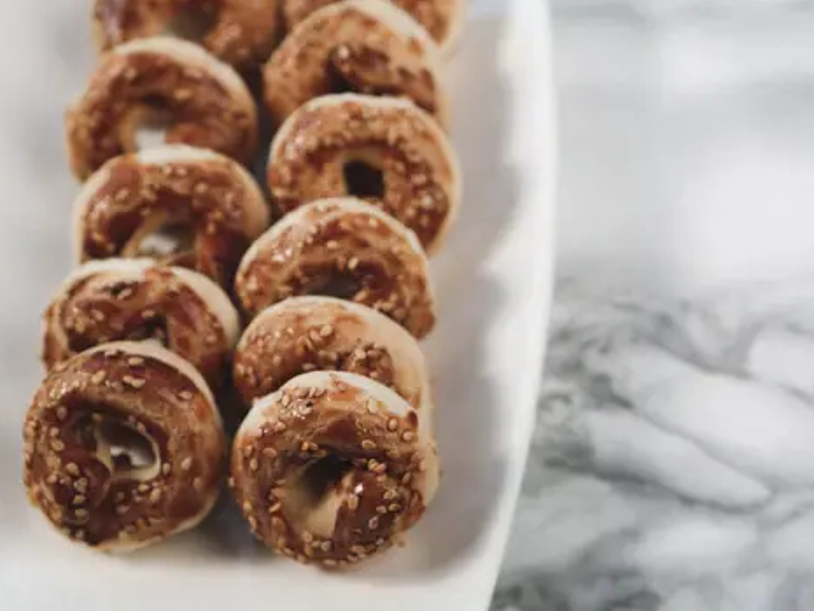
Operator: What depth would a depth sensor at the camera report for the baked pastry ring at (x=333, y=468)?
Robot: 484 mm.
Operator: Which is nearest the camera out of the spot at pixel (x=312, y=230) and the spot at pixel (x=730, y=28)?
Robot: The spot at pixel (x=312, y=230).
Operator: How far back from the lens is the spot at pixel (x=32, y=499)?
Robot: 482 mm.
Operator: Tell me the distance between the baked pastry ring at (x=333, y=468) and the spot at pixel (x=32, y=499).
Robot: 80 mm.
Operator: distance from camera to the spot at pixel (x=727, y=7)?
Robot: 625 mm.
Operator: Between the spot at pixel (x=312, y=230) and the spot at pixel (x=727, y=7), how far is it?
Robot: 197 mm.
